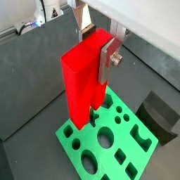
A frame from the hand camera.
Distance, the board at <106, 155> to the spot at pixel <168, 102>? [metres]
0.335 m.

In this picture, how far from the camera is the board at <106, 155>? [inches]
12.3 in.

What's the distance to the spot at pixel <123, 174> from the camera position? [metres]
0.292 m.

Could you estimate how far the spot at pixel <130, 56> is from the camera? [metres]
0.584 m.

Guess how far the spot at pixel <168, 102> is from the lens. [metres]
0.458 m.

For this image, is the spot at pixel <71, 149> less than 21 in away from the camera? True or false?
True.

